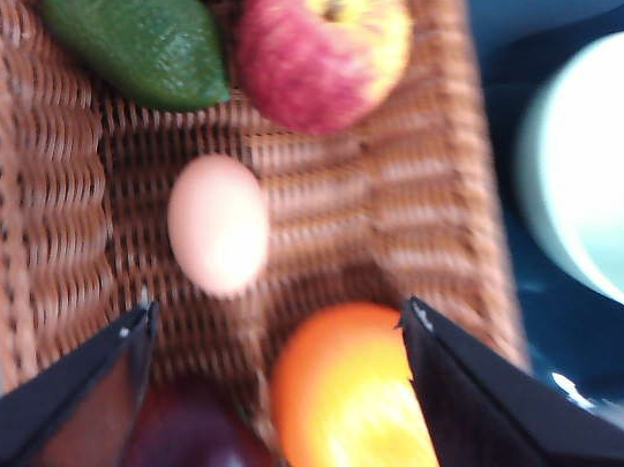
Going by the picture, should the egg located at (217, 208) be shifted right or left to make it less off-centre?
Right
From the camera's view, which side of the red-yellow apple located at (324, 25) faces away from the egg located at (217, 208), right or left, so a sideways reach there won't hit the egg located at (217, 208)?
Right
